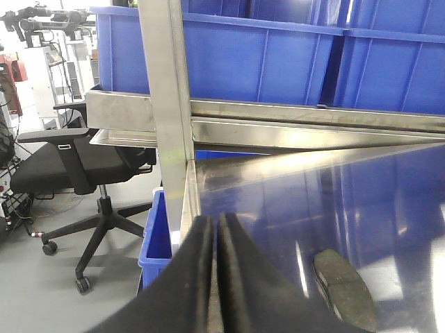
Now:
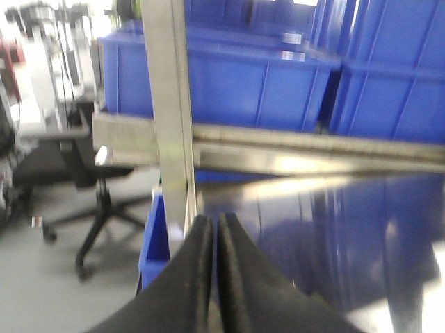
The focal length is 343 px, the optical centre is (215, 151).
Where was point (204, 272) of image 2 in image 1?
on the gripper
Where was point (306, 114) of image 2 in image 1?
[310, 85]
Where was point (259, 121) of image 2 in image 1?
[260, 94]
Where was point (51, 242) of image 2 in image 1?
[51, 254]
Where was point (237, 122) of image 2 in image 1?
[237, 98]
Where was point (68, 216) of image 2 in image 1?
[69, 225]
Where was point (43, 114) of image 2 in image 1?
[43, 122]
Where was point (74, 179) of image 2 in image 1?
[74, 184]
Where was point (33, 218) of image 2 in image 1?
[33, 230]
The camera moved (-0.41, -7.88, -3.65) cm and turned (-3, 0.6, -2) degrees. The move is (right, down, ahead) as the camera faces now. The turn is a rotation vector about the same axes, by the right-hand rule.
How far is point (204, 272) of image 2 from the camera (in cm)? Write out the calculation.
In image 1: it moves with the camera, so can't triangulate
Estimated depth ~ 8.1 cm
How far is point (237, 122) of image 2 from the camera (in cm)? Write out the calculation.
In image 1: (237, 98)
Lens distortion: small
Without the rotation = (237, 98) rotated by (3, -0.6, 2) degrees = (236, 80)
Parallax in y = 80 - 122 = -42 px
Pixels from centre = 80 - 151 = -71 px
Depth = (focal length * move down - pixels from centre * move ahead) / parallax = (343 * (-7.88) - (-71) * (-3.65)) / (-42) = (-2702.84 - 259.15) / (-42) = -2961.99 / (-42) = 70.5 cm
